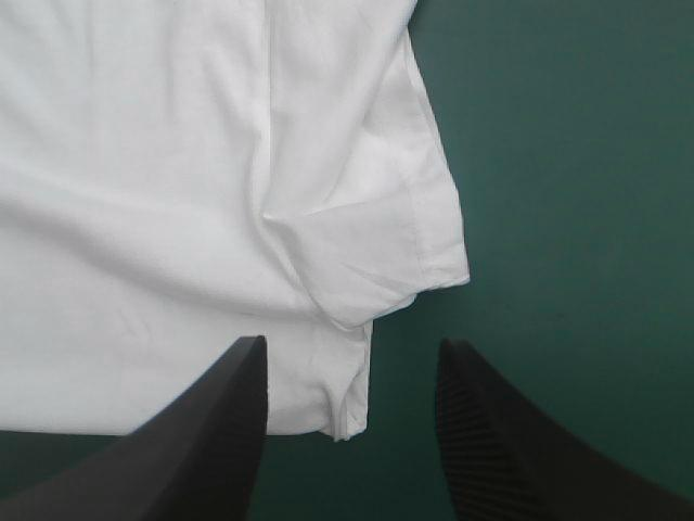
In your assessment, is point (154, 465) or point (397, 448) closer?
point (154, 465)

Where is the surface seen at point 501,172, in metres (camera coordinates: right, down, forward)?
(0.077, -0.031, 0.266)

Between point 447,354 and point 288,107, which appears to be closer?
point 447,354

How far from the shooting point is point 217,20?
27.5 centimetres

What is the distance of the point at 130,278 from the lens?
28.1 cm

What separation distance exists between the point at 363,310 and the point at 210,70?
14.5 centimetres

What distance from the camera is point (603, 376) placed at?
264 millimetres

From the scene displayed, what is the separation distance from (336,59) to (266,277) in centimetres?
11.1

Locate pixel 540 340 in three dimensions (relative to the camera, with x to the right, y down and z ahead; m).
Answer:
(0.096, 0.052, 0.266)

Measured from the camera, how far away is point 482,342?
10.58 inches

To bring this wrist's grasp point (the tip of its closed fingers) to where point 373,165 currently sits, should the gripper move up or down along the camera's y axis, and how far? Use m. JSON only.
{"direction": "up", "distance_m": 0.067}

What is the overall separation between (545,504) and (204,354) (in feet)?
0.781

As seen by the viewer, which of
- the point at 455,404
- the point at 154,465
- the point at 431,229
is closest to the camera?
the point at 154,465

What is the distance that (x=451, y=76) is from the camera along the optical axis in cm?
26.7

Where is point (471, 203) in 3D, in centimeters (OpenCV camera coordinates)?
(6.3, -1.6, 26.8)

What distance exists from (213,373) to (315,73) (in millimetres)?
194

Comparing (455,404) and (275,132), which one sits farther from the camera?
(275,132)

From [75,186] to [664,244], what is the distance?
296mm

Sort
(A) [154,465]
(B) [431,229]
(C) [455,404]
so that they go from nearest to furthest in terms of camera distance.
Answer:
(A) [154,465] < (C) [455,404] < (B) [431,229]

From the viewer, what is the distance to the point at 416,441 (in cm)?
27.3

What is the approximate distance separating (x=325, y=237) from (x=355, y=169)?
0.134 feet

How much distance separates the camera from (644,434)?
0.262m

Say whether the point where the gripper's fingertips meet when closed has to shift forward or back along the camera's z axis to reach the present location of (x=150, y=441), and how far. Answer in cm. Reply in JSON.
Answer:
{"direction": "back", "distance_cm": 4.5}

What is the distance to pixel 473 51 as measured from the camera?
26.5cm

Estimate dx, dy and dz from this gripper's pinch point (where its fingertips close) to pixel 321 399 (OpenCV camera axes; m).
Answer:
(-0.013, 0.050, 0.147)

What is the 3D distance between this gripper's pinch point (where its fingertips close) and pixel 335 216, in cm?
13.5

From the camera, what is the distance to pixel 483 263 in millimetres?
268
